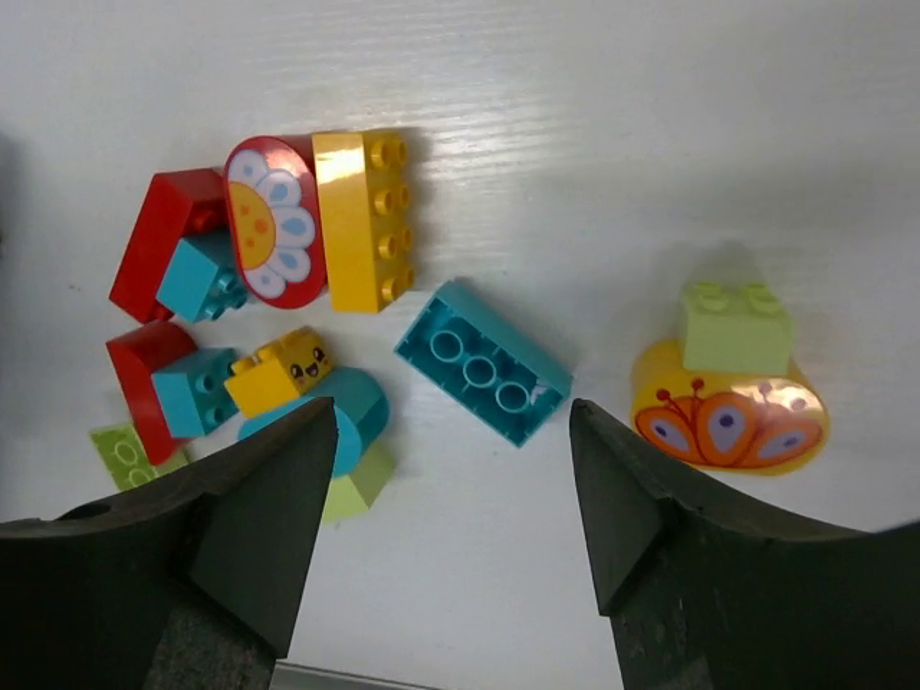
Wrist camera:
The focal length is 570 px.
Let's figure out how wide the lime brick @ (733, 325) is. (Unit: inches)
~1.3 in.
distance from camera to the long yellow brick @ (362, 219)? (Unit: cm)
~19.6 cm.
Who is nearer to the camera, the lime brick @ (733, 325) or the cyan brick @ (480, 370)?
The lime brick.
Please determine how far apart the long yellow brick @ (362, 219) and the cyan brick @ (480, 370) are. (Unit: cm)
~7.2 cm.
